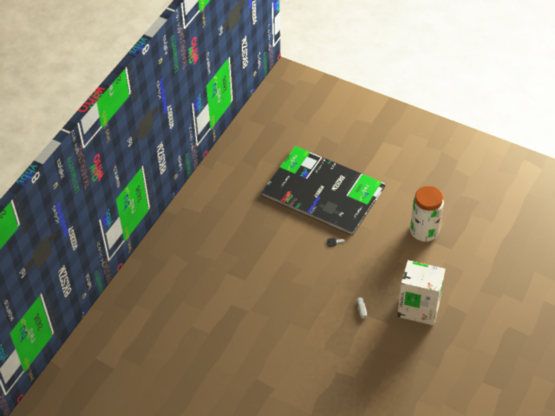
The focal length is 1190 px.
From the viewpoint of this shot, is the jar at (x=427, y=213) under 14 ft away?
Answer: Yes
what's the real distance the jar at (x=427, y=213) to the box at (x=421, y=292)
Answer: 0.7 ft
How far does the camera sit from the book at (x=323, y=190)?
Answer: 9.0 ft
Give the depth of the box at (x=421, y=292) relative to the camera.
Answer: 8.0 ft
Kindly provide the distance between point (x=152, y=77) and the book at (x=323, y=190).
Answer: 1.7 ft
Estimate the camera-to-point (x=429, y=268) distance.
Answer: 8.1 ft
